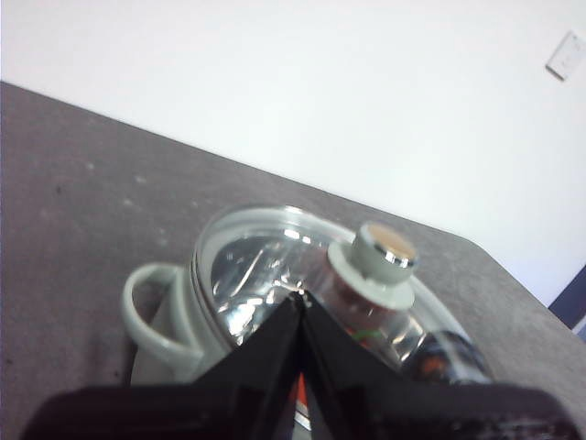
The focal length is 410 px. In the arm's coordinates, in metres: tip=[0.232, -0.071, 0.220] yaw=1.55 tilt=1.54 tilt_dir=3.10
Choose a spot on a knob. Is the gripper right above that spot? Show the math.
Knob: pixel (384, 255)
Going straight down, the gripper lands: below the picture
Gap right in the picture ~ 0.070 m
Gap up in the picture ~ 0.124 m
Picture right, in the arm's axes = (cos(yaw), sin(yaw)) = (cos(1.55), sin(1.55)) = (0.021, 1.000)
Picture up, in the arm's axes = (-sin(yaw), cos(yaw)) = (-1.000, 0.021)
Move = gap right * picture right + gap up * picture up = 0.070 * (0.021, 1.000) + 0.124 * (-1.000, 0.021) = (-0.123, 0.073) m
New position = tip + move = (0.232, -0.071) + (-0.123, 0.073) = (0.109, 0.002) m
Length of the move = sqrt((-0.123)**2 + 0.073**2) = 0.143 m
Lined up (within 0.02 m)? 0.143 >= 0.02, so no
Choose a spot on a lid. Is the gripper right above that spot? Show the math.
Lid: pixel (266, 267)
Going straight down, the gripper lands: below the picture
Gap right in the picture ~ 0.022 m
Gap up in the picture ~ 0.210 m
Picture right, in the arm's axes = (cos(yaw), sin(yaw)) = (cos(1.55), sin(1.55)) = (0.021, 1.000)
Picture up, in the arm's axes = (-sin(yaw), cos(yaw)) = (-1.000, 0.021)
Move = gap right * picture right + gap up * picture up = 0.022 * (0.021, 1.000) + 0.210 * (-1.000, 0.021) = (-0.210, 0.026) m
New position = tip + move = (0.232, -0.071) + (-0.210, 0.026) = (0.022, -0.045) m
Length of the move = sqrt((-0.210)**2 + 0.026**2) = 0.212 m
Lined up (within 0.02 m)? 0.212 >= 0.02, so no
